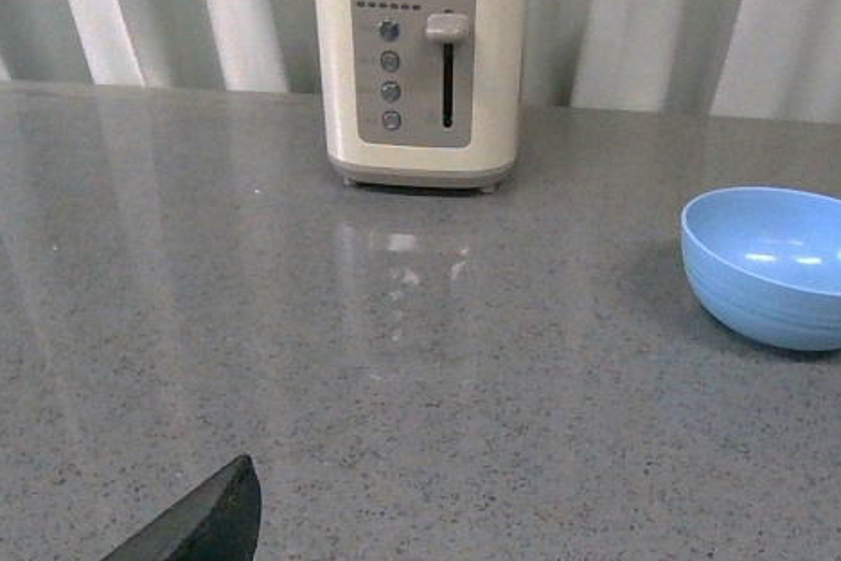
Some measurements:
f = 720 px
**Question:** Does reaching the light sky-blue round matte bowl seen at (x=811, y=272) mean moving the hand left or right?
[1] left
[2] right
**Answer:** 2

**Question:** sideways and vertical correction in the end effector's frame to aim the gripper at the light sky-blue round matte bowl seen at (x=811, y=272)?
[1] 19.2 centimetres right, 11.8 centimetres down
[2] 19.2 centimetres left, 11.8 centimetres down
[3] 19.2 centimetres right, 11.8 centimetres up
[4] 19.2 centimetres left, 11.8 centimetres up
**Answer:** 1

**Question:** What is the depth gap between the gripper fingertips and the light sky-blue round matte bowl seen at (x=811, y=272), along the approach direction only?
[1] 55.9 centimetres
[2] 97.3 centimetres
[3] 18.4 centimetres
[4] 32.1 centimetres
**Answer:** 4

